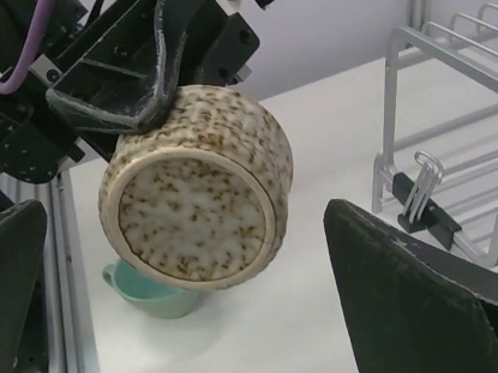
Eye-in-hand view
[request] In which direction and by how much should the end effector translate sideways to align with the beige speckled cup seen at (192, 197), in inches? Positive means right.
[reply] 0.1
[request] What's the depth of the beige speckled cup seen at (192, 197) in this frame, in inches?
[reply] 6.1
